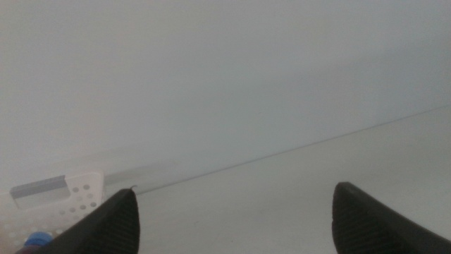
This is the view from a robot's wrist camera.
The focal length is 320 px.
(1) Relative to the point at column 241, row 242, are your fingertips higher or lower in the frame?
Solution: Higher.
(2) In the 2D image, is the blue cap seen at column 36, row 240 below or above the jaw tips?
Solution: Below.
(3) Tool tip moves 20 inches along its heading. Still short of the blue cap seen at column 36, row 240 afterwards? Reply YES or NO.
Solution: NO.
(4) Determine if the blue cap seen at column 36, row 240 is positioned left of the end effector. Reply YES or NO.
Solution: YES.
